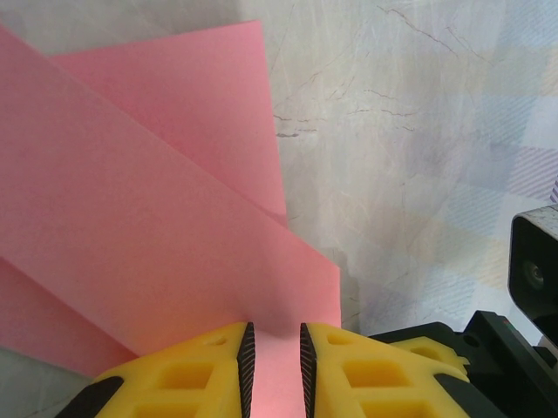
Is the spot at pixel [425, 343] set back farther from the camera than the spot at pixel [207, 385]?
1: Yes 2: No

1: Yes

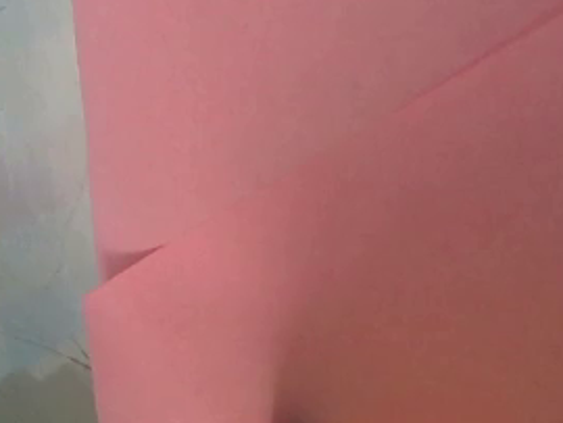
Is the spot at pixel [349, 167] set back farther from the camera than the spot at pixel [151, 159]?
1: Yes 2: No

2: No

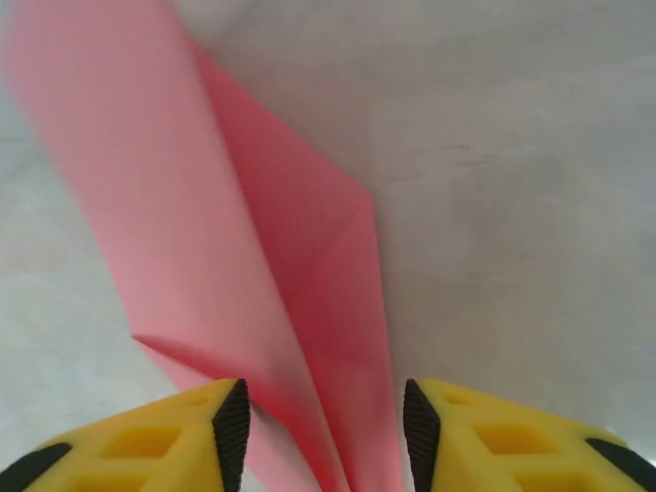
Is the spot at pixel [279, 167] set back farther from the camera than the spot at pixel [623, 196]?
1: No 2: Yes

2: Yes

